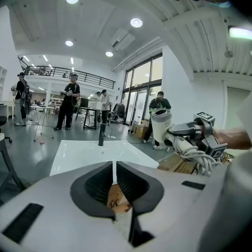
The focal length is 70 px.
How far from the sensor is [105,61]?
4.800 meters

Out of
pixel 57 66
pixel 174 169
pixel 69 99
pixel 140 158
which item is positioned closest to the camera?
pixel 140 158

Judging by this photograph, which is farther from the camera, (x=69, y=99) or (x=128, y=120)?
(x=128, y=120)

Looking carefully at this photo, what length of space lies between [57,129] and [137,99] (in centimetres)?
423.2

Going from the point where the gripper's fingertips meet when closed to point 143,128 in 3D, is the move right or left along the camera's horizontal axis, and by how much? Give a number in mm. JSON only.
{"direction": "right", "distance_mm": 633}

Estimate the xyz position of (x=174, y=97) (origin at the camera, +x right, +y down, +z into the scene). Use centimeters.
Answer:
(179.4, -102.6, 248.6)

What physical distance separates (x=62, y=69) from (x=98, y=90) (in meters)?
3.411

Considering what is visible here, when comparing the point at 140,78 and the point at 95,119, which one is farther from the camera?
the point at 140,78

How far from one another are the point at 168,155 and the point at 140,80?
14.275 ft

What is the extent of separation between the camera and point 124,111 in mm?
4960

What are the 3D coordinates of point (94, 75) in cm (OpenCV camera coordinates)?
(-245.0, -415.3, 499.2)

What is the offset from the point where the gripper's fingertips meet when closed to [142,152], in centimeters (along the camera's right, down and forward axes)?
(14.7, 16.4, 48.1)

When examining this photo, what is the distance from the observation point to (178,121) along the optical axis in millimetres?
2356

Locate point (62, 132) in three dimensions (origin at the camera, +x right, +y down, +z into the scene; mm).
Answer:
(-1628, 189, 1493)

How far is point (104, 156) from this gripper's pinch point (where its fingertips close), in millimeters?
368

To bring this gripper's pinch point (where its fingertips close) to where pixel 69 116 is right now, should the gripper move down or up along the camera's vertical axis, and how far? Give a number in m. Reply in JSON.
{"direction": "up", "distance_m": 0.326}

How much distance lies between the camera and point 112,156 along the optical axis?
0.456 metres

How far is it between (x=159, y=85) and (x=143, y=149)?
10.301 feet

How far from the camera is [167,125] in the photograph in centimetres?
22.0

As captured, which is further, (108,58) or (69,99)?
(108,58)

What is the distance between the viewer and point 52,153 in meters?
0.766

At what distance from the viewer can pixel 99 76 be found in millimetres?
5243

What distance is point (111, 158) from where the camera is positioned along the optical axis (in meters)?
0.430

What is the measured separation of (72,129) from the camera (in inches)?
76.33

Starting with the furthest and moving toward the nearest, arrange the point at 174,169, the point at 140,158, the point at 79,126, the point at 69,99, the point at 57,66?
the point at 57,66 → the point at 79,126 → the point at 69,99 → the point at 174,169 → the point at 140,158

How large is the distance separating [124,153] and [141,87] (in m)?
4.368

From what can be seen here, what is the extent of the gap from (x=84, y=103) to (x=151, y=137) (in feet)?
10.401
